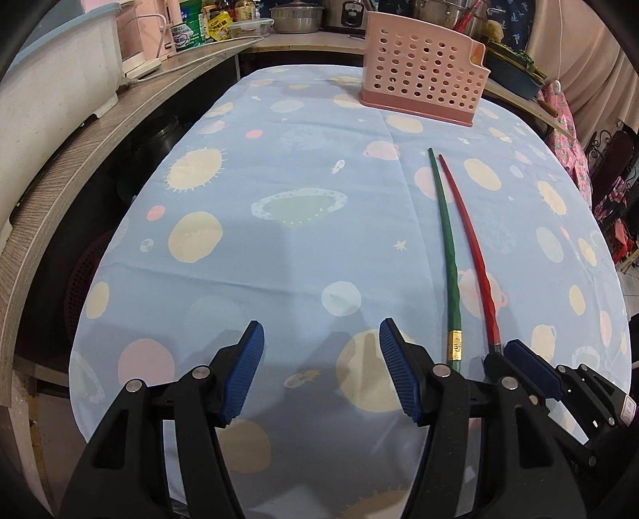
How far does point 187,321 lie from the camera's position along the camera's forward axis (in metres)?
0.14

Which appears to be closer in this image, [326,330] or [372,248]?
[326,330]

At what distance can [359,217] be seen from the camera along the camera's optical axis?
18.4 centimetres

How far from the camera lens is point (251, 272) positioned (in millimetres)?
158

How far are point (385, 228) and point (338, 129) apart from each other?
0.14 meters

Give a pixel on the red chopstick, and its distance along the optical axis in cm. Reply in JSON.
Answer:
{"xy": [475, 256], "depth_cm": 16.7}

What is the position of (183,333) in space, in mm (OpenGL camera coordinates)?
(-88, -48, -134)

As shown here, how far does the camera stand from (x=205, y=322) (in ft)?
0.46

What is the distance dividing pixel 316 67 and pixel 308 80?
10.3cm

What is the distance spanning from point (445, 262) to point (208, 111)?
363 mm

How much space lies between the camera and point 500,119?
34.0 cm

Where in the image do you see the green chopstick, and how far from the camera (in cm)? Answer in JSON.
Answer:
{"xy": [447, 256], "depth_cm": 16.6}

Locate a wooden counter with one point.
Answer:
(80, 140)

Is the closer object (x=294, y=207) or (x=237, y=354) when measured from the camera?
(x=237, y=354)

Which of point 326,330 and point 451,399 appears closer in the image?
point 451,399

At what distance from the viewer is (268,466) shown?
0.316ft

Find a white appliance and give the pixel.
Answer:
(48,76)

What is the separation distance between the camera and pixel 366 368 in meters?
0.13

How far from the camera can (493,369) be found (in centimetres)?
11.6

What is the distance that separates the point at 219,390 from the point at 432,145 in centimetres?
29.9

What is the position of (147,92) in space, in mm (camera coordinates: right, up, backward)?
(-244, 235, -221)
